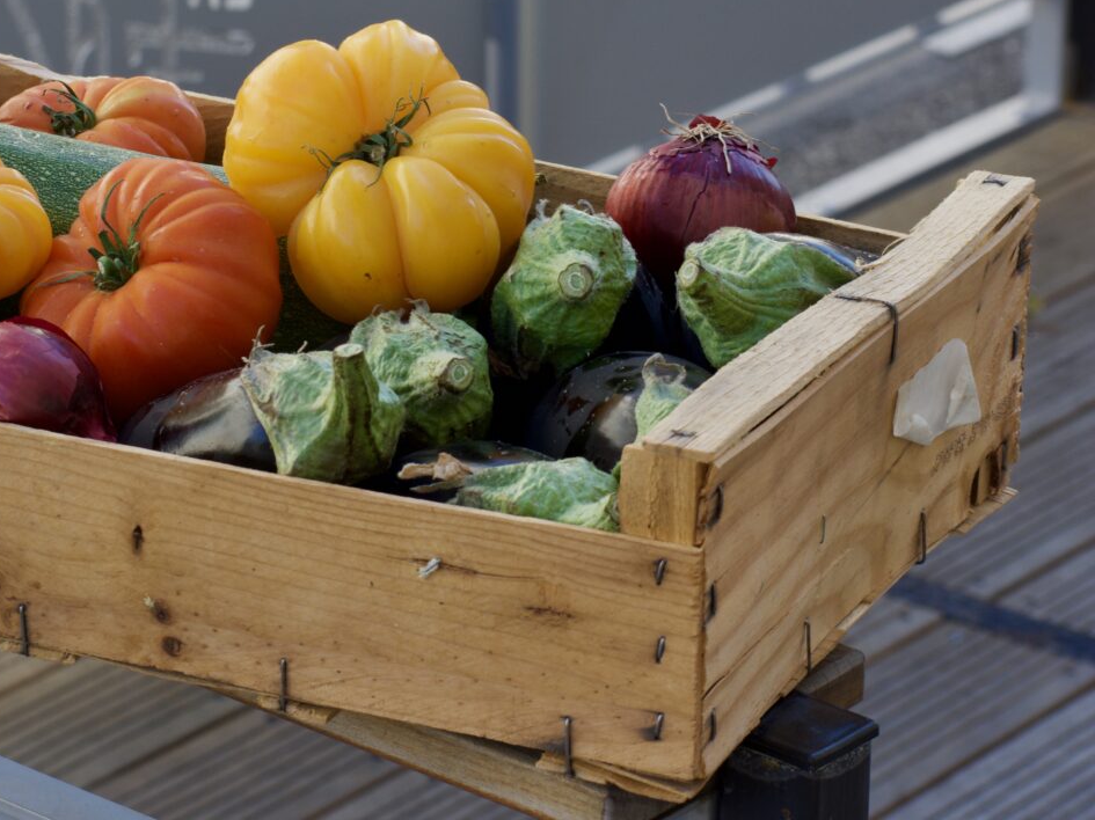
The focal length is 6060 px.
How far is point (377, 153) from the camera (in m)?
2.086
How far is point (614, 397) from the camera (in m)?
2.047
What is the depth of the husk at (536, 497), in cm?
204.5
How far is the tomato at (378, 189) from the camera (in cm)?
212.7
